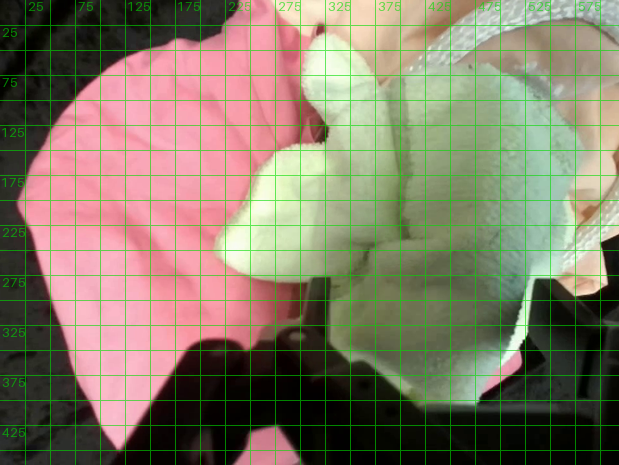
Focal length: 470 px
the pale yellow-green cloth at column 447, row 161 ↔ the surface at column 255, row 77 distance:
4.6 in.
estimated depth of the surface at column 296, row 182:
7.7 in.
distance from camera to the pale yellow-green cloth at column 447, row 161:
6.2 in.
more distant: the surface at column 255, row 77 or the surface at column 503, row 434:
The surface at column 255, row 77.
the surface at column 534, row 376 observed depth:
12.7 in.
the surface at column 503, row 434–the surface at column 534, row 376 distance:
10.8 in.
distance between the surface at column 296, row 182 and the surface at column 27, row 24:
7.3 in.
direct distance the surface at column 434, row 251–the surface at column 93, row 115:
7.3 in.
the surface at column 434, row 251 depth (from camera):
5.9 in.
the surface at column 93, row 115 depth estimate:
9.6 in.
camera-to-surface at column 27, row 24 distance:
10.5 in.
